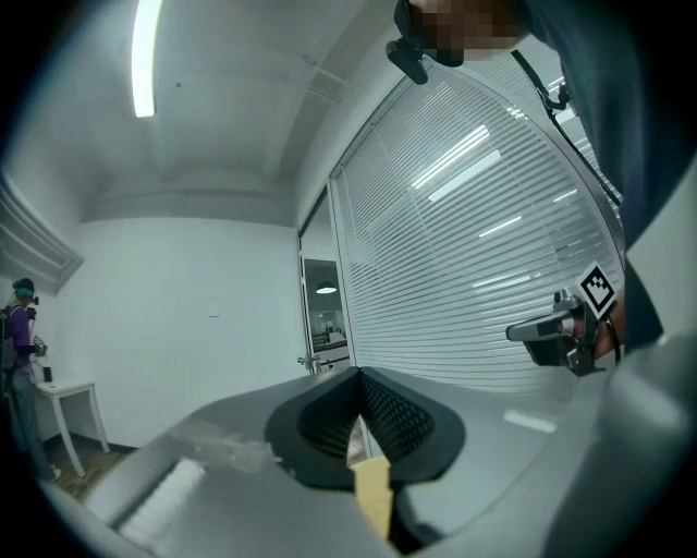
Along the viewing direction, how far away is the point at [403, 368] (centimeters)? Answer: About 64.0 centimeters.
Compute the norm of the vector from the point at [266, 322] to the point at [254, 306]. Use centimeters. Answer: About 21.0 centimeters.
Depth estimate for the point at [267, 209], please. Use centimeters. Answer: About 202.5 centimeters.
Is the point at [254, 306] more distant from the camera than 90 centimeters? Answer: Yes.
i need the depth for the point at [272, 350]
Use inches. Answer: About 62.2 inches.
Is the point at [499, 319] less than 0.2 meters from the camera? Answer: No.
